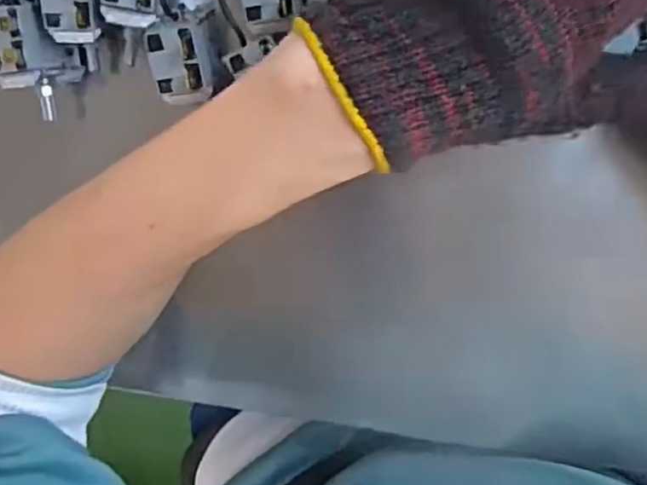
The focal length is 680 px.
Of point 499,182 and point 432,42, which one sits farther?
point 499,182

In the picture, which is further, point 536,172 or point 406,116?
point 536,172

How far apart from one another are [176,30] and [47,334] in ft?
0.45

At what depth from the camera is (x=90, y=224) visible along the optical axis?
0.26 m

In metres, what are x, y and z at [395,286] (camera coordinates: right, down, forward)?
(0.054, 0.031, 0.541)

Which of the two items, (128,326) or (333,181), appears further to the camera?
(128,326)

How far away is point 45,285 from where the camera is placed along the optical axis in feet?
0.89

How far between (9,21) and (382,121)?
179 mm

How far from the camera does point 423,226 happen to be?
1.792 feet

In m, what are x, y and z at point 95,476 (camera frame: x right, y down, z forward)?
(-0.095, 0.096, 0.293)

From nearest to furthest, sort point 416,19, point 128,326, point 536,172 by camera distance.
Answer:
point 416,19
point 128,326
point 536,172

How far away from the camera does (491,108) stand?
0.24 meters

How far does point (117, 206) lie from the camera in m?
0.26

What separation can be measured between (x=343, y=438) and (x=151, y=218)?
245 millimetres

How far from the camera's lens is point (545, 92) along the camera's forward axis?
0.780 ft

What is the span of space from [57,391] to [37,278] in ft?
0.16

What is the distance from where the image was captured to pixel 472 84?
23.1 cm

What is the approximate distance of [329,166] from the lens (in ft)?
0.80

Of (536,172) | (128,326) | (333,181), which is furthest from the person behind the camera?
(536,172)

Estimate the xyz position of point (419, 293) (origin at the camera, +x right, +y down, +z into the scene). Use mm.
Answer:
(74, 36, 544)

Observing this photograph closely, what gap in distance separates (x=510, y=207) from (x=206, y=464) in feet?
0.97

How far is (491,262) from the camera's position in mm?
544

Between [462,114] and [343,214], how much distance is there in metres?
0.29
